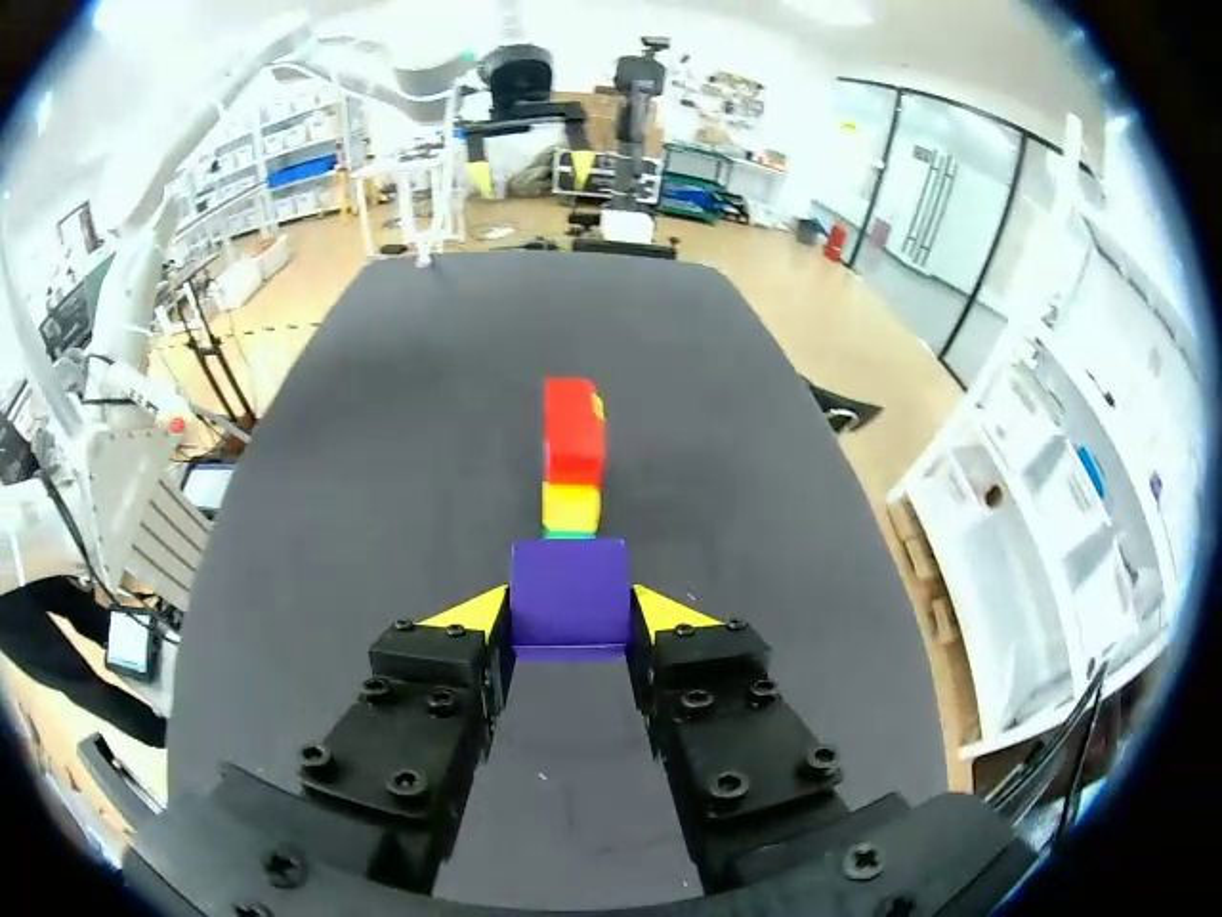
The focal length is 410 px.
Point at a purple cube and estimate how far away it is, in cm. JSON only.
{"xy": [568, 591], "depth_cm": 10.6}
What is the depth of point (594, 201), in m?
3.074
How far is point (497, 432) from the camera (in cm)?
37.5
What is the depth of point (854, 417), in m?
0.806
